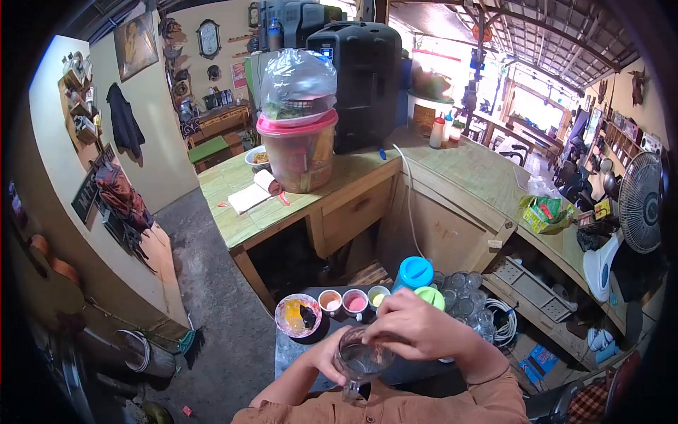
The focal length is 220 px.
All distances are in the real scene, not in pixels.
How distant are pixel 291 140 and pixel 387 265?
0.978 metres

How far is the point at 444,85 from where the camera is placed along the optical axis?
2.763ft

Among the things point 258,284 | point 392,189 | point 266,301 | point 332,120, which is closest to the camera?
point 332,120

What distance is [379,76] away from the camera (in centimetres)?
72.1

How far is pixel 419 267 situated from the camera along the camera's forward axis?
0.623 meters

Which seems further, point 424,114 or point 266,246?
point 424,114

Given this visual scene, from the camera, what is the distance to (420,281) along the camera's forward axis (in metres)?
0.599

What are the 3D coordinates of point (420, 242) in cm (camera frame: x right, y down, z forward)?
(40.6, 19.2, 109.4)

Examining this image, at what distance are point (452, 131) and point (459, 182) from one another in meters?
0.381

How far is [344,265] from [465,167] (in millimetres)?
772

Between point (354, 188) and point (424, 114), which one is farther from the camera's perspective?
point (424, 114)

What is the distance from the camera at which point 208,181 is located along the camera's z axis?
0.803 m

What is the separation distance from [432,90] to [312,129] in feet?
2.221

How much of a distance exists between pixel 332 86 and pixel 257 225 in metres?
0.463

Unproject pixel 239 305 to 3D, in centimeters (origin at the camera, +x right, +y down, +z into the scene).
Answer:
(-80.9, 76.5, 142.8)

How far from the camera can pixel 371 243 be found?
133.6 centimetres

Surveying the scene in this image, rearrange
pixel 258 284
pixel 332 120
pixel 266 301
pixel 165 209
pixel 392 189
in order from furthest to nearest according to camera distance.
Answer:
pixel 165 209
pixel 392 189
pixel 266 301
pixel 258 284
pixel 332 120

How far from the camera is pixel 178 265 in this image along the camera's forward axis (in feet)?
5.466

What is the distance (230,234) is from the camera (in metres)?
0.591

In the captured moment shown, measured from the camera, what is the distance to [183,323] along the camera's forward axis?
46.22 inches

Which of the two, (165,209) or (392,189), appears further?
(165,209)

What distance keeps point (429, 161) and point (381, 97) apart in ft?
1.134

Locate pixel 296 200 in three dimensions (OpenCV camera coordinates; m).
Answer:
(-0.153, -0.020, 0.700)
